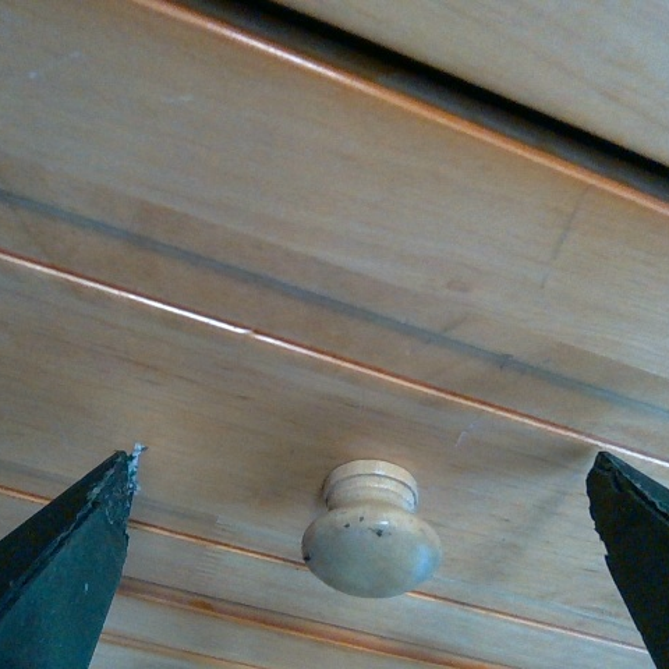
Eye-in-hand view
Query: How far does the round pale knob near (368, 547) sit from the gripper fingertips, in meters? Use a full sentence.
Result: Right now, the round pale knob near (368, 547) is 0.014 meters from the gripper tips.
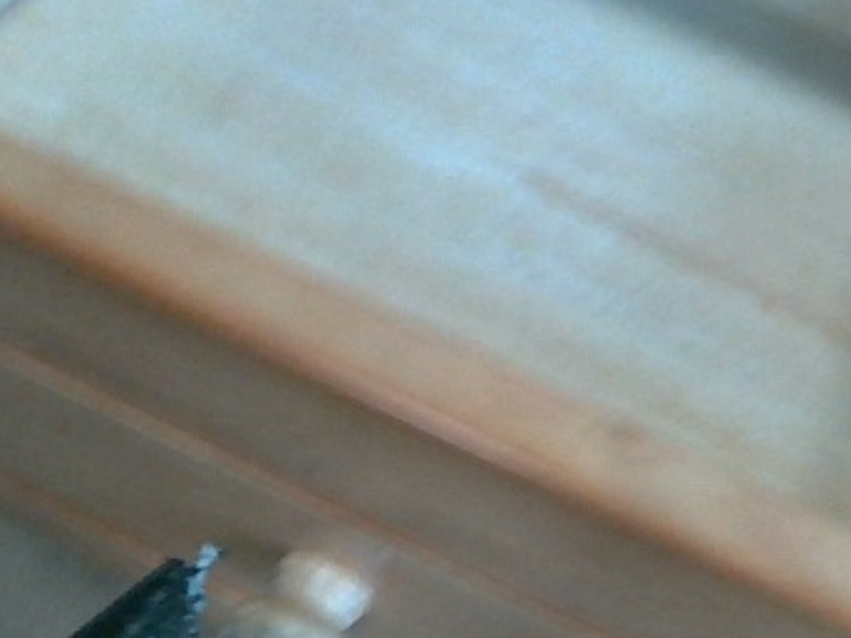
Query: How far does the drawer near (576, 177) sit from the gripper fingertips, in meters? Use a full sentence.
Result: Right now, the drawer near (576, 177) is 0.223 meters from the gripper tips.
